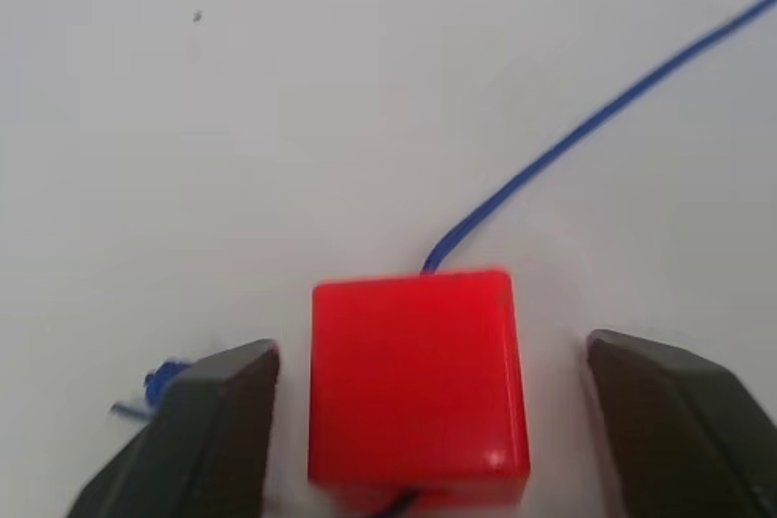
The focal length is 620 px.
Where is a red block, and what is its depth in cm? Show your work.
Location: (417, 376)
Edges: (311, 402), (521, 385)
Span in the image = √((521 - 311)² + (402 - 385)²) = 211 px
Actual span ≈ 3.1 cm
Depth = focal length × actual span / span in the image = 620 × 3.1 / 211 = 9.1 cm
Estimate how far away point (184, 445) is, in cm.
6.5
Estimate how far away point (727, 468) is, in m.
0.06
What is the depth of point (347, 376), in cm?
9.2
